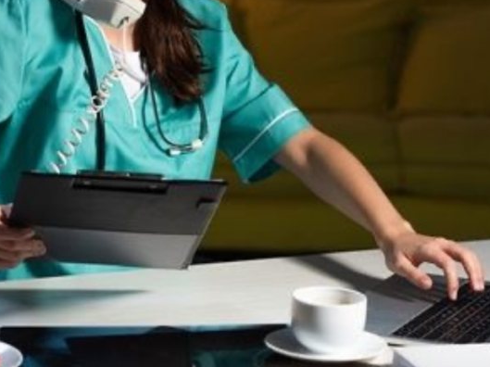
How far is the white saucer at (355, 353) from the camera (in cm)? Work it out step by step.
Edges: (263, 341), (388, 348)
Physical size: about 13.4 cm
Size in the image = sqrt((388 - 263)^2 + (348 - 341)^2) = 125 px
Focal length: about 1740 px
Depth = focal length * physical size / size in the image = 1740 * 13.4 / 125 = 186.5 cm
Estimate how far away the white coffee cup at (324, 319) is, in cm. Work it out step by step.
Edges: (290, 319), (366, 319)
Physical size: about 8.1 cm
Size in the image = 366 - 290 = 76 px
Depth = focal length * physical size / size in the image = 1740 * 8.1 / 76 = 185.4 cm
